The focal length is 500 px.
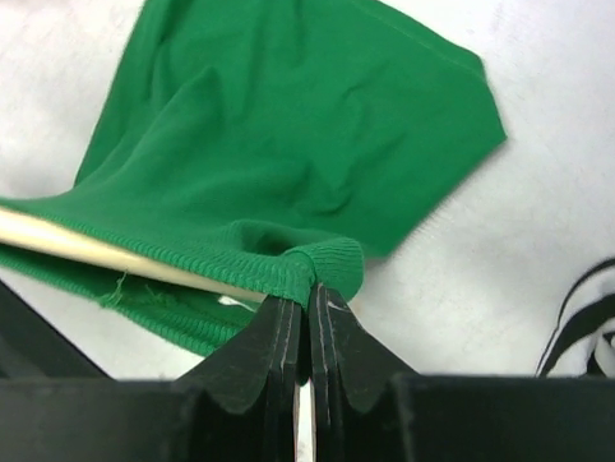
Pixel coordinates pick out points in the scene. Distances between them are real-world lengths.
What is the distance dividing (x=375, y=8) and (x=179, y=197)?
0.23 meters

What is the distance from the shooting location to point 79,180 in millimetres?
462

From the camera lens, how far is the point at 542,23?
0.41m

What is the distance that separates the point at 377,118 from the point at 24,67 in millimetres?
361

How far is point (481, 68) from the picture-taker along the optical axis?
0.41m

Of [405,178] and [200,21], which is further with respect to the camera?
[200,21]

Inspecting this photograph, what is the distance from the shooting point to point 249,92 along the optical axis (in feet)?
1.43

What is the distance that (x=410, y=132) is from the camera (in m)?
0.41

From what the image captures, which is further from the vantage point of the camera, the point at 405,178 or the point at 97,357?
the point at 97,357

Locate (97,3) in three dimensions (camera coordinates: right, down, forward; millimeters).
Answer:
(-208, -226, 491)

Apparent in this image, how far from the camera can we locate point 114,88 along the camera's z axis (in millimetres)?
460

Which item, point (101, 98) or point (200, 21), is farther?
point (101, 98)

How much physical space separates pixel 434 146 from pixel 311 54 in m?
0.13

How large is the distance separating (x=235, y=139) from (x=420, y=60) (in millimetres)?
169

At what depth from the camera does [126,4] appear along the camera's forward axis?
1.588 ft

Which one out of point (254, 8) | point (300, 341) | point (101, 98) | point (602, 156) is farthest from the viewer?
point (101, 98)

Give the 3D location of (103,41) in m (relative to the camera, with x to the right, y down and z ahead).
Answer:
(-0.199, -0.185, 0.486)

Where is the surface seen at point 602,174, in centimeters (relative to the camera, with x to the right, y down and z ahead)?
(23.3, -4.5, 39.1)

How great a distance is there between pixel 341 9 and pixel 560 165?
226mm

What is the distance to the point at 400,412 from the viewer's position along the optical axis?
1.41 inches

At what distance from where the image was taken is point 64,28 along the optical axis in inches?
19.53

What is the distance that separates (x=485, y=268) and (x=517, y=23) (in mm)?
205

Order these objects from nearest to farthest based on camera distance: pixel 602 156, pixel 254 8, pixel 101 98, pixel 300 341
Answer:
1. pixel 300 341
2. pixel 602 156
3. pixel 254 8
4. pixel 101 98
